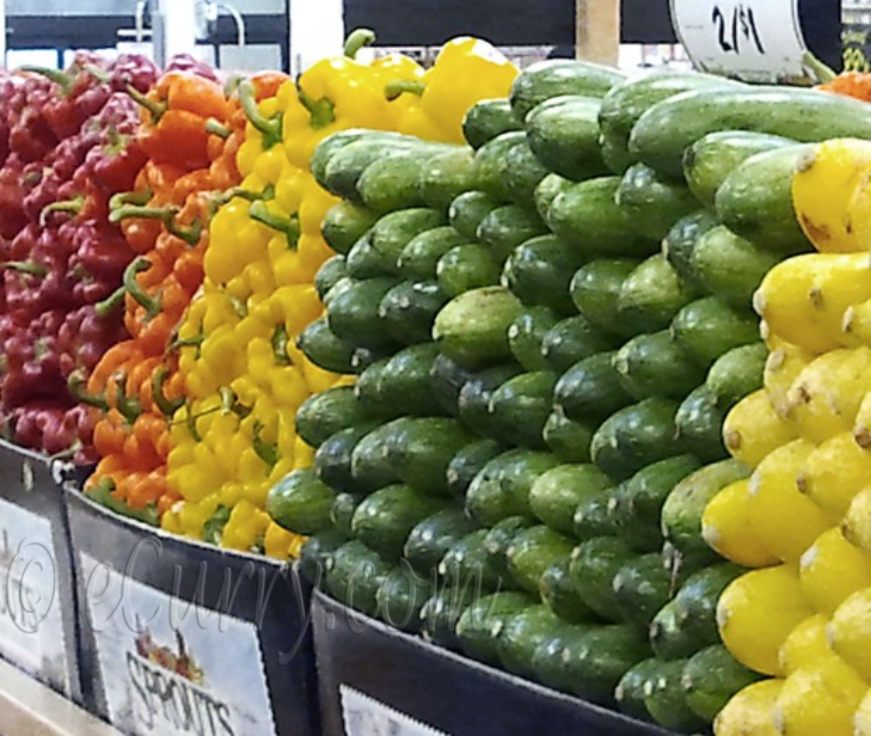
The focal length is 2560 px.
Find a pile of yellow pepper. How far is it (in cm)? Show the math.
Pixel: (280, 280)
Edge pixels: (183, 533), (372, 40)
Span in pixels = sqrt((372 - 183)^2 + (533 - 40)^2) = 528 px
Real span ≈ 50.8 cm
Distance from the camera = focal length * real span / span in pixels = 2560 * 50.8 / 528 = 246.3 cm
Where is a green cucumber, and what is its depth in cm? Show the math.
Pixel: (645, 99)
Edge pixels: (599, 121), (722, 77)
Span in pixels = sqrt((722 - 599)^2 + (121 - 77)^2) = 131 px
Real span ≈ 10.1 cm
Distance from the camera = focal length * real span / span in pixels = 2560 * 10.1 / 131 = 197.4 cm
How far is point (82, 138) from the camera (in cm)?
292.9
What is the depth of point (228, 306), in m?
2.512
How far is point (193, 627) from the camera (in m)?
2.364
